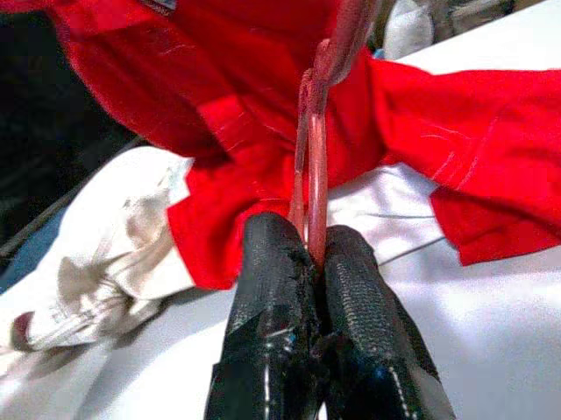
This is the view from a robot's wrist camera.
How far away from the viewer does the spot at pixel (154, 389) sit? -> 10.4 inches
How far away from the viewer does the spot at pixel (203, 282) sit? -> 9.6 inches
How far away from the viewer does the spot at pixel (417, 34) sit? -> 44.9 inches
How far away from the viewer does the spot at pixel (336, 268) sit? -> 2.8 inches
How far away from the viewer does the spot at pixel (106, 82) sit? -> 9.9 inches
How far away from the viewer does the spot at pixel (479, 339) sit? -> 7.0 inches
